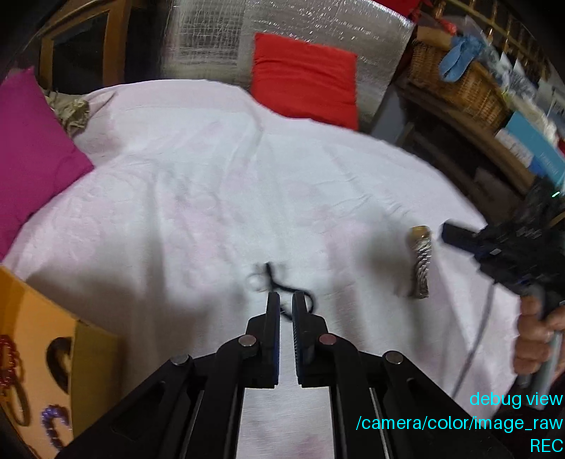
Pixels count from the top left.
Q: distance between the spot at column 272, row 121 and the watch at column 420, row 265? 42.1 centimetres.
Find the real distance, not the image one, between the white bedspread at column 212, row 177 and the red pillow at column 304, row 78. 57.5 centimetres.
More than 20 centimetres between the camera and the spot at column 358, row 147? Yep.
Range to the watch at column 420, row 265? 18.9 centimetres.
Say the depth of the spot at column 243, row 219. 22.6 centimetres.
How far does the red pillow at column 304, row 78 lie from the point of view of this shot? 56.6 centimetres.
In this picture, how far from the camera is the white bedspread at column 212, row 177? 26.2 centimetres.
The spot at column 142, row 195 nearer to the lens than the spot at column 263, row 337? Nope.
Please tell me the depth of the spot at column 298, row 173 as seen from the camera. 30.8 centimetres.
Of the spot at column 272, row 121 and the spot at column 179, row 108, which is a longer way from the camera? The spot at column 272, row 121.
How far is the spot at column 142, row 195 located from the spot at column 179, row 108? 24.5 centimetres.
